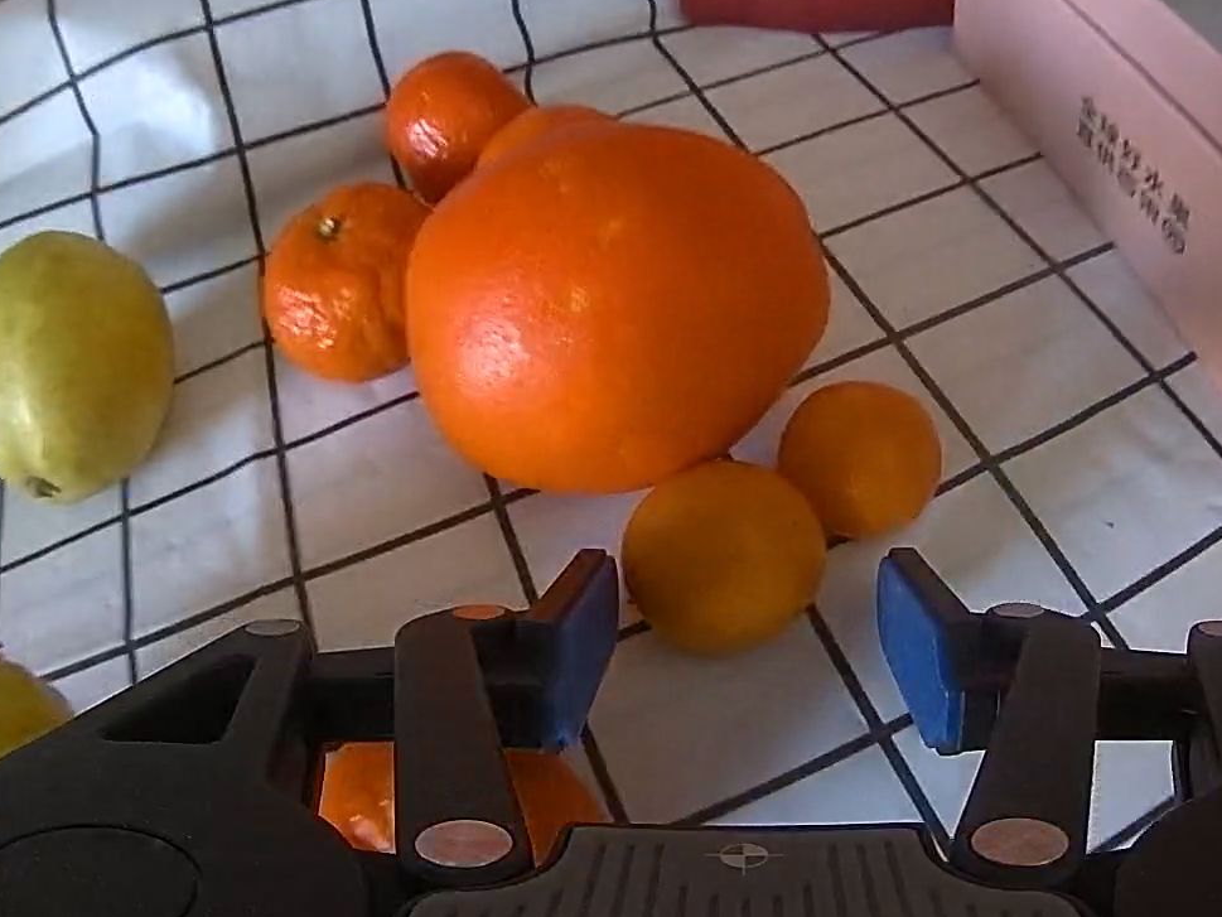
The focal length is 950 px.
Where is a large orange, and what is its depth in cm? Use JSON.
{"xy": [614, 303], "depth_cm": 14.6}
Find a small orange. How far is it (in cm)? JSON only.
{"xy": [454, 99], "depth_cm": 22.5}
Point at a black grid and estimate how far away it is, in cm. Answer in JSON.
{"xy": [888, 138], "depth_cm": 26.2}
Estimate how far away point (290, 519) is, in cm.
19.3
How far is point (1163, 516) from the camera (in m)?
0.176
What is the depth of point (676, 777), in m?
0.152
